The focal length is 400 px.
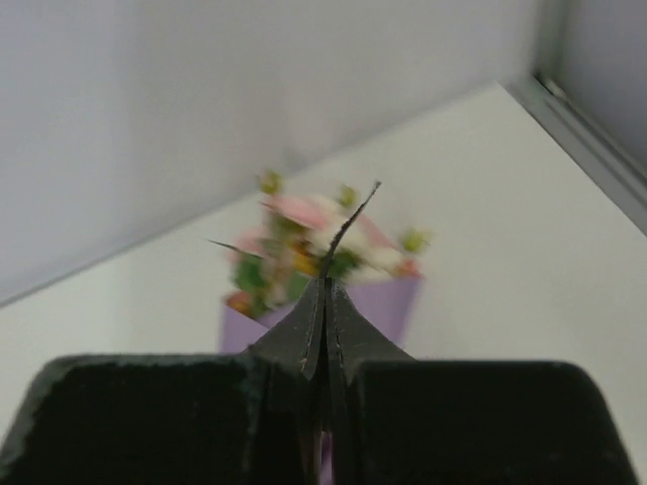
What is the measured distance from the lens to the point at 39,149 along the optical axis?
0.54 metres

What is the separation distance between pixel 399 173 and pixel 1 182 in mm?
580

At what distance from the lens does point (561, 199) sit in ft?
1.61

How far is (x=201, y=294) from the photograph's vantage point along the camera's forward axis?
600mm

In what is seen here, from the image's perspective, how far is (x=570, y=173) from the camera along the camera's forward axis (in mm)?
506

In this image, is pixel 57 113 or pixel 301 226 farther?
pixel 57 113

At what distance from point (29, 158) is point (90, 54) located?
0.19 meters

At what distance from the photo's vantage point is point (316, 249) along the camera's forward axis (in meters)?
0.46

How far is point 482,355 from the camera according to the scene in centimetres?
42.5

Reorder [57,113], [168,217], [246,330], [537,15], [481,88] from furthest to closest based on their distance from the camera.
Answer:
[168,217], [481,88], [537,15], [57,113], [246,330]

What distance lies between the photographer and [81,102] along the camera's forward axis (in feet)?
1.64

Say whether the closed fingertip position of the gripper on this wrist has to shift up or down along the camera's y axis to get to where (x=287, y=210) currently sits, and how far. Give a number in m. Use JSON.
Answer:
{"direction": "up", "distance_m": 0.055}

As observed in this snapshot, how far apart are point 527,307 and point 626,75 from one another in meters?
0.33

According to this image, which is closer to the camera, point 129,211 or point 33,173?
point 33,173

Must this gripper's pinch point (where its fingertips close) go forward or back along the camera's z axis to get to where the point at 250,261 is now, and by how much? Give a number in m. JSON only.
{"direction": "forward", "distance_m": 0.301}

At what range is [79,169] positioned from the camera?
1.881 ft

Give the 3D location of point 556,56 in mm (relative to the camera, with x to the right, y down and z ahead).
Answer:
(352, -292, 603)

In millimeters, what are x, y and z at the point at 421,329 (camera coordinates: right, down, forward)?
(109, 99, 461)

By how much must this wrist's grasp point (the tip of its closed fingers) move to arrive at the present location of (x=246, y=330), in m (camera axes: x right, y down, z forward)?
(-0.092, 0.080, 0.299)

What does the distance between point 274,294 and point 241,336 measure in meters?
0.06

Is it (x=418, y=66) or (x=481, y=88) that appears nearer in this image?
(x=418, y=66)

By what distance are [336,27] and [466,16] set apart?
183mm

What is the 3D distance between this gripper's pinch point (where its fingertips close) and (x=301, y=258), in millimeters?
308

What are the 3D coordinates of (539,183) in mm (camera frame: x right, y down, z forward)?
(276, -81, 513)

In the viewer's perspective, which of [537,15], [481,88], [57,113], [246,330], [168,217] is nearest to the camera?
[246,330]

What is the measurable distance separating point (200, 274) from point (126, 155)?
0.21 meters

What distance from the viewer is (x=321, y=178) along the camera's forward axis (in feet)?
2.12
